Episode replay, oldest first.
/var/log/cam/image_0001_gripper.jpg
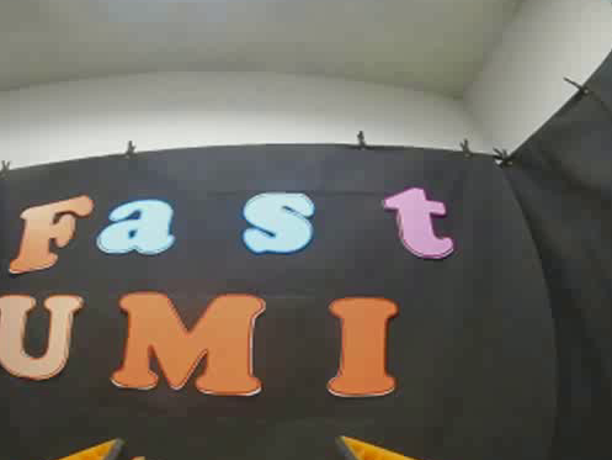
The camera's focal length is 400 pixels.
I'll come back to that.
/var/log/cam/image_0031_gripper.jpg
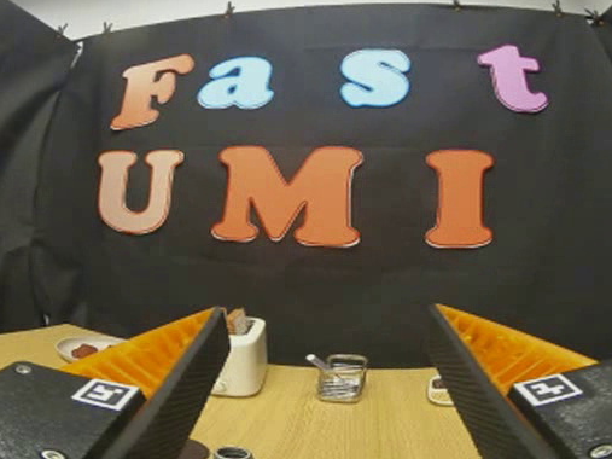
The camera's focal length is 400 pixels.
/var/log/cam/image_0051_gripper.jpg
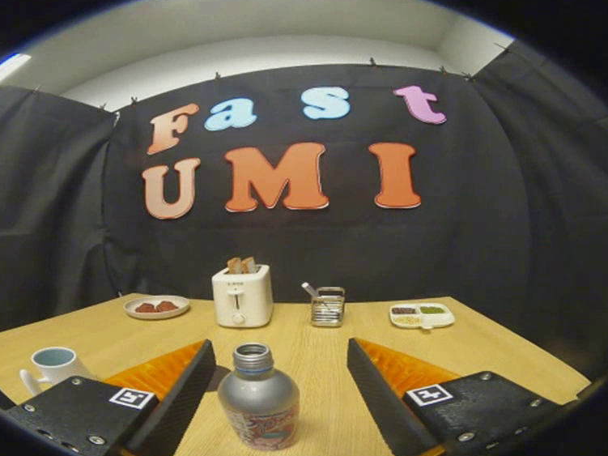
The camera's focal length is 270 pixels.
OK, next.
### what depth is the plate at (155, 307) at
Approximately 69.4 cm

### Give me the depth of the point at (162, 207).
Approximately 97.5 cm

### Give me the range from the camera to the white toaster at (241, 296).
Approximately 59.5 cm

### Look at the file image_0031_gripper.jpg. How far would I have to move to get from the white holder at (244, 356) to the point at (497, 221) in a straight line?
Approximately 65.2 cm

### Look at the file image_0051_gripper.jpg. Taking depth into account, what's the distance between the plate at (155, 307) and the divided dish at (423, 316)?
Approximately 76.2 cm

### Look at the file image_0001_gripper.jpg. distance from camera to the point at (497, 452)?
Approximately 79.4 cm

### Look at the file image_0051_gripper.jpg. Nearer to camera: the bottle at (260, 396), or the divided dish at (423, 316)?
The bottle

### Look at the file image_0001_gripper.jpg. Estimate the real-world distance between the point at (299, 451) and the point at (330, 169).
Approximately 83.4 cm

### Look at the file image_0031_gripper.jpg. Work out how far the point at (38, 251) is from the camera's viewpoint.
Approximately 101.5 cm

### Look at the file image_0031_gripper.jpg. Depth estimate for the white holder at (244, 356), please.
Approximately 72.0 cm

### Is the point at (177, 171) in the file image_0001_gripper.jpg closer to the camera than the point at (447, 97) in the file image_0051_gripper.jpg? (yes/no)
No

